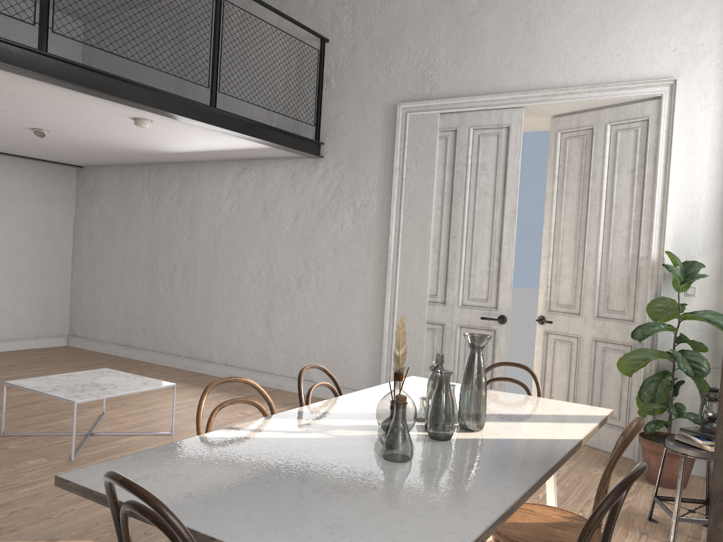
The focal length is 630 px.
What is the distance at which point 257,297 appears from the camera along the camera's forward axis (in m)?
6.87

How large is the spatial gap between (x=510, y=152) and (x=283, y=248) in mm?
2589

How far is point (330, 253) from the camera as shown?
636 centimetres

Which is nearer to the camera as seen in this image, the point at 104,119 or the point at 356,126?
the point at 104,119

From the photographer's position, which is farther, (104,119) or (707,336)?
(104,119)

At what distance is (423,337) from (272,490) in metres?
4.15

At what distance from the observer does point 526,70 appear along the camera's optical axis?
5317mm

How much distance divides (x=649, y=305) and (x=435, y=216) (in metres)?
2.00

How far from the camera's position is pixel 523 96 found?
5.30 m

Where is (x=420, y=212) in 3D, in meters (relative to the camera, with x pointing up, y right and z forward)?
(0.60, 0.55, 5.83)

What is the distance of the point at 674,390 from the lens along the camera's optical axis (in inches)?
174

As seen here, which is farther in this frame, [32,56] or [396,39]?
[396,39]

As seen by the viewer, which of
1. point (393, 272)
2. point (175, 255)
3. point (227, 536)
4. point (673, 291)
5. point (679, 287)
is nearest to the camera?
point (227, 536)

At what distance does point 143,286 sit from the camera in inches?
309

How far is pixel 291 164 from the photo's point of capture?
6.64 metres

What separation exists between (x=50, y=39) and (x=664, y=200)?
764cm

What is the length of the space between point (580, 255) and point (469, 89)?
176 centimetres

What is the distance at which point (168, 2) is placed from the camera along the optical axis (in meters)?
7.66

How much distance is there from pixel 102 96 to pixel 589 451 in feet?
14.9

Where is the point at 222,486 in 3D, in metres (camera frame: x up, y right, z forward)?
(-0.59, -0.39, 1.75)

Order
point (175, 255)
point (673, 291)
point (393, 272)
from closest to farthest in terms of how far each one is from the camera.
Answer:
point (673, 291) < point (393, 272) < point (175, 255)

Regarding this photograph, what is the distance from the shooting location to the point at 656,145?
480 centimetres

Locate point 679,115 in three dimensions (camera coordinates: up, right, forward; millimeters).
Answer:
(1210, 2388, 4701)
